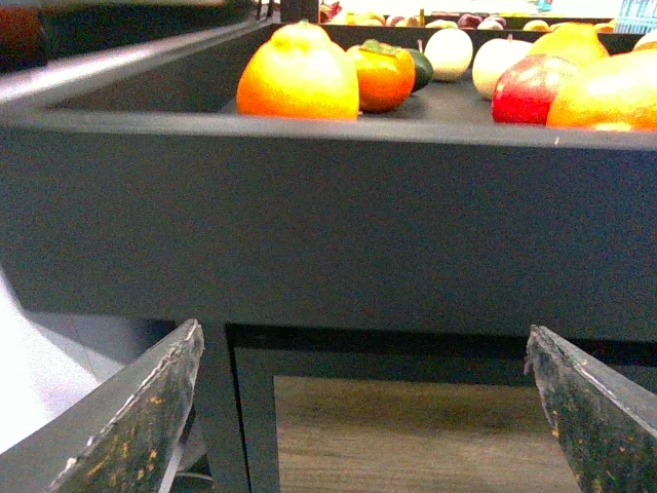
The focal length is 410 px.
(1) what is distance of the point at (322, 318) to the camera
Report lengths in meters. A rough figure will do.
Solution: Looks like 0.20 meters.
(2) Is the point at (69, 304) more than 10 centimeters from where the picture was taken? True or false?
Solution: true
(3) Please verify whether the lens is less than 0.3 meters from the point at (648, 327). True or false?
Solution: true
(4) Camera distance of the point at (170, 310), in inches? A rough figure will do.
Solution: Approximately 8 inches.
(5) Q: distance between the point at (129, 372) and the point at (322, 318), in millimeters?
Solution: About 129 millimeters apart.
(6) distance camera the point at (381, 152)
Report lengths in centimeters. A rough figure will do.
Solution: The point at (381, 152) sits about 16 centimeters away.
